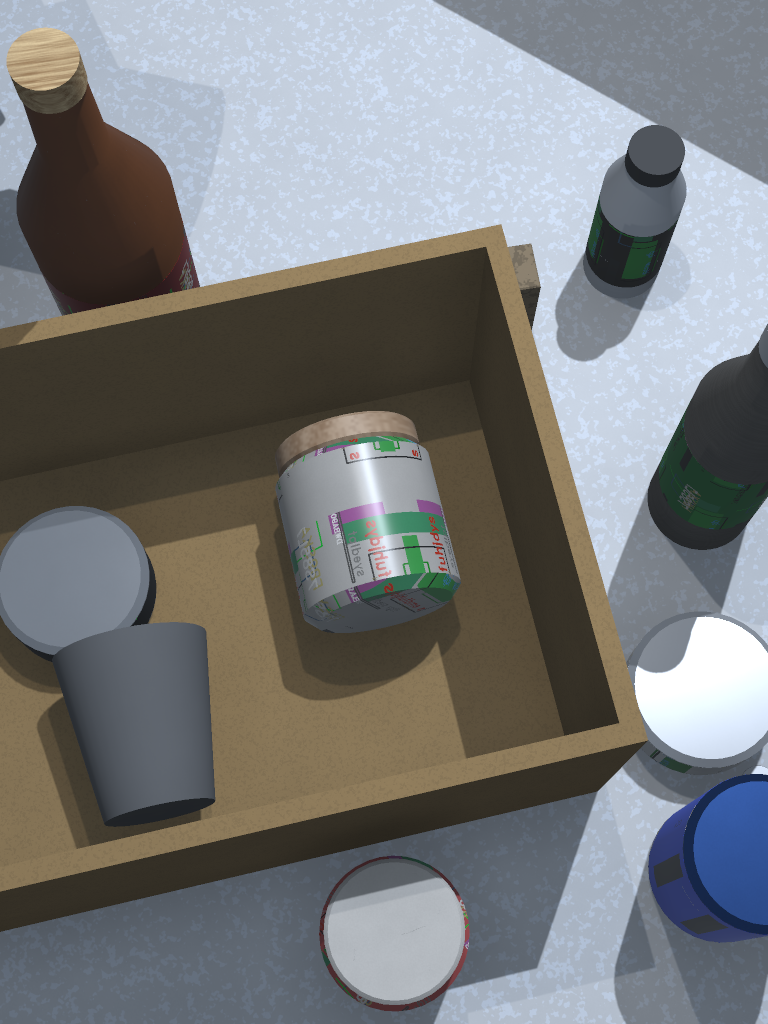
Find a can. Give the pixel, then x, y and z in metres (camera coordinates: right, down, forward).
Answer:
[701,692], at (0.169, 0.096, 0.808)

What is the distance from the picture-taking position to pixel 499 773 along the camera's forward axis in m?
0.66

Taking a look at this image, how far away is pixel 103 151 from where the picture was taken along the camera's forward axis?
67.5cm

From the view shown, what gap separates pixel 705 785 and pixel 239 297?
36.5 cm

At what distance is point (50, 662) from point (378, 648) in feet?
0.60

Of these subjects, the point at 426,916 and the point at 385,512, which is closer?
the point at 426,916

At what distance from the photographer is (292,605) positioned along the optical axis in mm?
856

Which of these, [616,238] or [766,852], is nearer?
[766,852]

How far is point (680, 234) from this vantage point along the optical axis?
930mm

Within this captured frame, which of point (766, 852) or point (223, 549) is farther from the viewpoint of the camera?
point (223, 549)

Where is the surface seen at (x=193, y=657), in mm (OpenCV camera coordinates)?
(-99, 75, 786)

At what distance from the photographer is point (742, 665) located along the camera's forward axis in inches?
31.97

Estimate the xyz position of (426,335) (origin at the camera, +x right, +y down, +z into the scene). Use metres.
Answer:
(0.023, -0.096, 0.823)

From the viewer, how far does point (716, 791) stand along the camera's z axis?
28.31 inches

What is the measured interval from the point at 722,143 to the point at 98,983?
2.031 feet

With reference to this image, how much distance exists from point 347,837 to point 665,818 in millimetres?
183

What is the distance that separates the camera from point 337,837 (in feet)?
2.45

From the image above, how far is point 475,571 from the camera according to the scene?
2.828 ft
